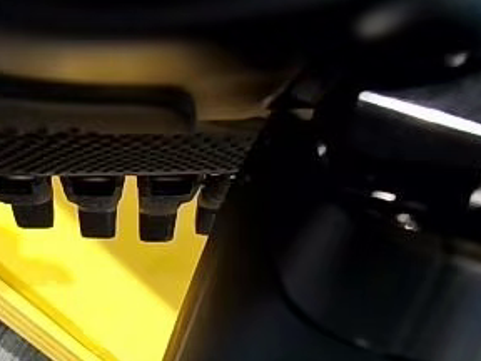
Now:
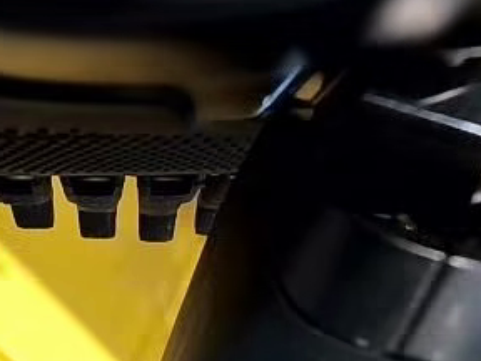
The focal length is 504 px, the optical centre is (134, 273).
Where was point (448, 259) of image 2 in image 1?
on the gripper
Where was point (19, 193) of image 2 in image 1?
on the gripper
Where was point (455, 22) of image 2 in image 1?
on the gripper
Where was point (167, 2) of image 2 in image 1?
on the gripper
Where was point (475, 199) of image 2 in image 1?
on the gripper
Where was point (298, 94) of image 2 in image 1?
on the gripper
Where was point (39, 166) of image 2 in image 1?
on the gripper
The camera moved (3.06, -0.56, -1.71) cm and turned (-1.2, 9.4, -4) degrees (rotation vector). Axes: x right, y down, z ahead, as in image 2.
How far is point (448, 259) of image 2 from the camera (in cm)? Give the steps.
In image 1: it moves with the camera, so can't triangulate
Depth: about 4.8 cm
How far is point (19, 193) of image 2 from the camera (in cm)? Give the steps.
In image 1: it moves with the camera, so can't triangulate
Depth: about 11.8 cm
